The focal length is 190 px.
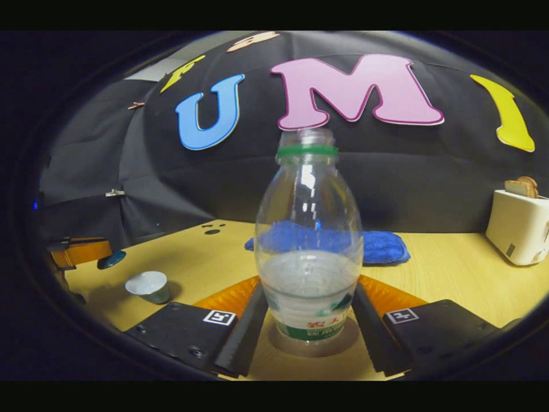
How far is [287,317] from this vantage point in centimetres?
9.6

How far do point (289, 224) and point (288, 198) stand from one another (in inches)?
0.57

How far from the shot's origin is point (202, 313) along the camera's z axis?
76mm

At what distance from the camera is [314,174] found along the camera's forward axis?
9.0 cm

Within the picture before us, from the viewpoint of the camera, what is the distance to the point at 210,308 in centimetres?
8.7

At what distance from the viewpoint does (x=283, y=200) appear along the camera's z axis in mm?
91

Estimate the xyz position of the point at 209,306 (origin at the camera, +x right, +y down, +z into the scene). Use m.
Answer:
(-0.042, 0.066, 0.088)

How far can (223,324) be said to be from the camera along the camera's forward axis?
73 mm

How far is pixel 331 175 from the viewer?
0.300 ft

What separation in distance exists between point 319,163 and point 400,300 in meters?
0.10

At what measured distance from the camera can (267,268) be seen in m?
0.09

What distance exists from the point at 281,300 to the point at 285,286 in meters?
0.01

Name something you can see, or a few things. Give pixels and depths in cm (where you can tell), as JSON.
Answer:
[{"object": "cup", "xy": [149, 285]}, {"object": "upright bottle", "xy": [307, 240], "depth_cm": 8.5}]

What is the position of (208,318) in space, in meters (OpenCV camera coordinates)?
(-0.038, 0.065, 0.074)

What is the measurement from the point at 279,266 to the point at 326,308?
4.1cm
